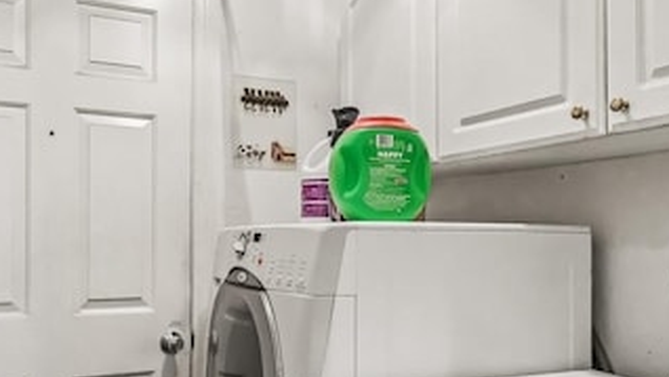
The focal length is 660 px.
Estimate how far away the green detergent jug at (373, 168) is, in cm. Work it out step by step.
Edges: (380, 116), (380, 221)
Real size ~ 23.8 cm
Size in the image = 221 - 116 = 105 px
Distance from the camera = focal length * real size / size in the image = 660 * 23.8 / 105 = 149.6 cm
